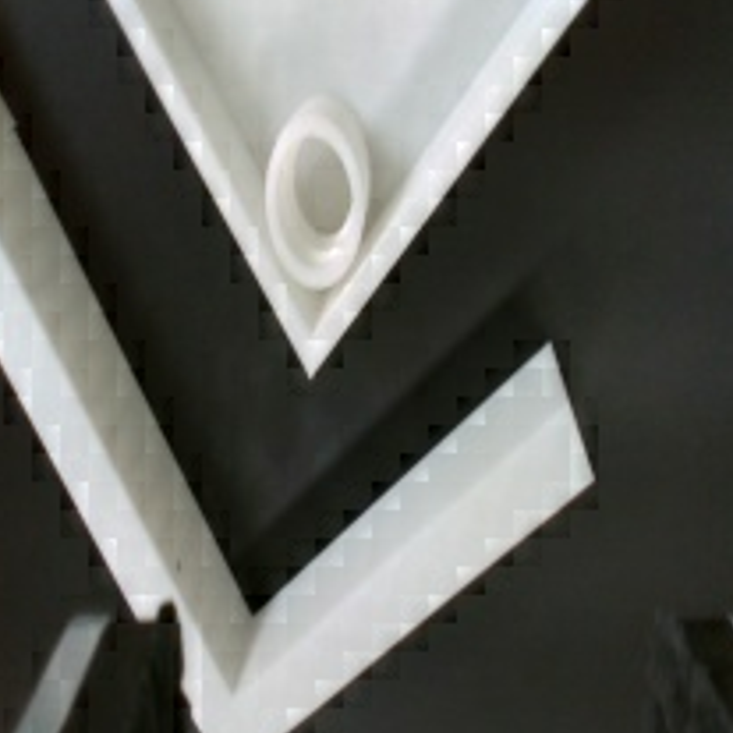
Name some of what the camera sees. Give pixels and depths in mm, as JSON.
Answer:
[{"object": "round socket", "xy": [320, 178], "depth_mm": 208}]

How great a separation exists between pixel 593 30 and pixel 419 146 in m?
0.06

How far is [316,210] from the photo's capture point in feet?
0.69

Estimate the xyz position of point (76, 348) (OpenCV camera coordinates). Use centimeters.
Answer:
(-10.9, -0.4, 21.3)

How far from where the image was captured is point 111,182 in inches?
8.51

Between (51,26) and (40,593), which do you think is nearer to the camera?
(51,26)

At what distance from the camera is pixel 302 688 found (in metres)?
0.23

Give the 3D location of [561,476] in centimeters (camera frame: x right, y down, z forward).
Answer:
(6.9, 2.2, 19.7)

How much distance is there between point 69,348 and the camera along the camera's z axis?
0.21 metres

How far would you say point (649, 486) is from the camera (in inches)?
8.93

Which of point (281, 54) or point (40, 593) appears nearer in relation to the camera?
point (281, 54)

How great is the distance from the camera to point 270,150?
0.21m

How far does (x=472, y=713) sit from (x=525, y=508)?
0.09 m

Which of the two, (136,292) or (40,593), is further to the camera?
(40,593)

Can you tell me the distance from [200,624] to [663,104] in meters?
0.21

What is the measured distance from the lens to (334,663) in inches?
8.92

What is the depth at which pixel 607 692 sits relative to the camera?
0.25m

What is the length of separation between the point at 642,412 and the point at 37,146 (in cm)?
24.1
